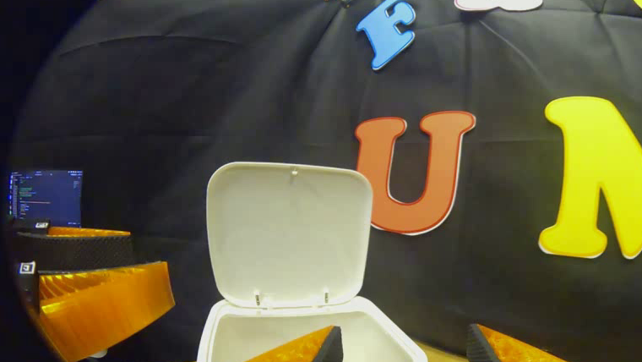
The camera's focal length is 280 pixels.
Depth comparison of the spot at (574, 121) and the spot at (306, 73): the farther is the spot at (306, 73).
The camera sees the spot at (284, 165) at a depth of 32.1 cm.
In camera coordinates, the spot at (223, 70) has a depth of 91.2 cm.
